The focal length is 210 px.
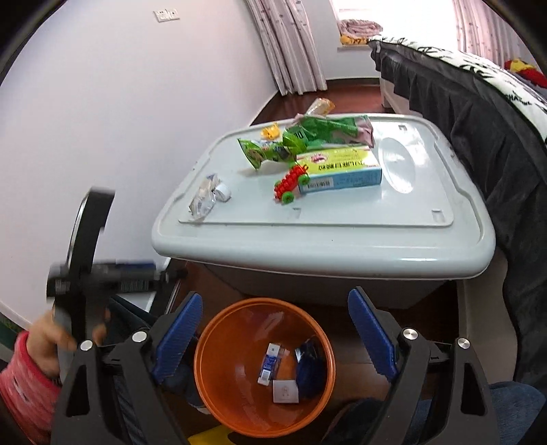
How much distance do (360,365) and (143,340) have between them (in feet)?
1.804

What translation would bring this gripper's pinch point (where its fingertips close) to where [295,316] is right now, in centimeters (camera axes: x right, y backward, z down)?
(3.2, -21.6, 10.0)

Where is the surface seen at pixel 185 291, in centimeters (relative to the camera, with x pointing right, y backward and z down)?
(-36.1, -76.9, 21.5)

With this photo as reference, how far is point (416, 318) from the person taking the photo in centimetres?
45.5

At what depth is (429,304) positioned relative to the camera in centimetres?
46.0

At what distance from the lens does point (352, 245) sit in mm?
262

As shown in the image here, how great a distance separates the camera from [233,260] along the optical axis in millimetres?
312

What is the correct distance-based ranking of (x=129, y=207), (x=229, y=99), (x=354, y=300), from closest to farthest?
(x=354, y=300) < (x=129, y=207) < (x=229, y=99)

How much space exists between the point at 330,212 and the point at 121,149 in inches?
26.76

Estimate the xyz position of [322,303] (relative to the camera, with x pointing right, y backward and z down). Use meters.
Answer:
(0.126, -0.539, 0.178)

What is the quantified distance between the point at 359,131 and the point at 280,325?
0.464 m

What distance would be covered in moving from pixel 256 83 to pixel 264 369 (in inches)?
72.06

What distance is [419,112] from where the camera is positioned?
486 millimetres

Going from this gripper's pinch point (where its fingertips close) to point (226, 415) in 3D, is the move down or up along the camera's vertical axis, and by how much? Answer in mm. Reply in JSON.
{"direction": "down", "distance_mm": 266}

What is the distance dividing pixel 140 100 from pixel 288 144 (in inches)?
25.22

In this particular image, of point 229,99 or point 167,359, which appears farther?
point 229,99

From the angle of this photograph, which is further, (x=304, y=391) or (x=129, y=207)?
(x=129, y=207)

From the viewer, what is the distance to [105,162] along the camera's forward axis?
467mm

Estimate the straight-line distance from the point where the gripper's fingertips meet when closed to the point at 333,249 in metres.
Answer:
0.157

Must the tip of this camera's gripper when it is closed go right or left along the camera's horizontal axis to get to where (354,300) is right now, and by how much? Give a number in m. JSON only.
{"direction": "right", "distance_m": 0.041}

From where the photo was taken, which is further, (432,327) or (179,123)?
(179,123)

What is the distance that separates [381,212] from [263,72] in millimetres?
1874

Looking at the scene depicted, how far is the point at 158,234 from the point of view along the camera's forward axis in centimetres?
40.0

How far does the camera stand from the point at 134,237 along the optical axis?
0.606 metres

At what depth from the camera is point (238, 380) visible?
408 millimetres

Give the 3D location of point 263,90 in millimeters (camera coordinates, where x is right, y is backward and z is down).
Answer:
(-107, -1495, -1264)

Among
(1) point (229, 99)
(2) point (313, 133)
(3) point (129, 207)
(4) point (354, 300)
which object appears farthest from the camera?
(1) point (229, 99)
